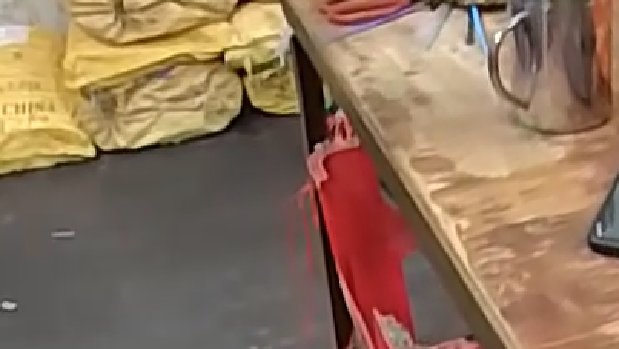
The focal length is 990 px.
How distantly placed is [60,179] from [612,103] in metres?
1.893

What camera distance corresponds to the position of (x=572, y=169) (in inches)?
27.39

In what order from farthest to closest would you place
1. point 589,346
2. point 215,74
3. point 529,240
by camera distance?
point 215,74, point 529,240, point 589,346

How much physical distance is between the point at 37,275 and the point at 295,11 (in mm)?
1023

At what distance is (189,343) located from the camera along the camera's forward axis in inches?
70.53

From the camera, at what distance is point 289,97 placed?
2423 mm

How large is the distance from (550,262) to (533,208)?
0.210 ft

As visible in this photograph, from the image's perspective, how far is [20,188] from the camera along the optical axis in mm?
2511

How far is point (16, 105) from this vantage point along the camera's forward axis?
7.766 ft

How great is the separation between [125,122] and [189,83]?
0.571 feet

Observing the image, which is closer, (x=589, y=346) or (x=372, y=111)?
(x=589, y=346)

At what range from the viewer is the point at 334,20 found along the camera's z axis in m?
1.045

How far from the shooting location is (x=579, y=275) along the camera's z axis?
1.896 ft

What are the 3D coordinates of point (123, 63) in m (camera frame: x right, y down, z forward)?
(-0.425, -0.256, 2.318)

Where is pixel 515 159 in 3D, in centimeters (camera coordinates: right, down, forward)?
(15.2, -1.1, 72.0)

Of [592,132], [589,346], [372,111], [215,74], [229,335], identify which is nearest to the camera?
[589,346]

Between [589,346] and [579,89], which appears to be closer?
[589,346]

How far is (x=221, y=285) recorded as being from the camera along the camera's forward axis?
1.796 m

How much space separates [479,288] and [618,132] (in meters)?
0.224

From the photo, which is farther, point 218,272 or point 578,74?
point 218,272

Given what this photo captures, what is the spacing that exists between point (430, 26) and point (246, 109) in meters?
1.564

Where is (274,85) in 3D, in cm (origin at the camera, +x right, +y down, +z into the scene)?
(-8.4, -21.6, 240.6)

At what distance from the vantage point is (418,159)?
73.3 centimetres
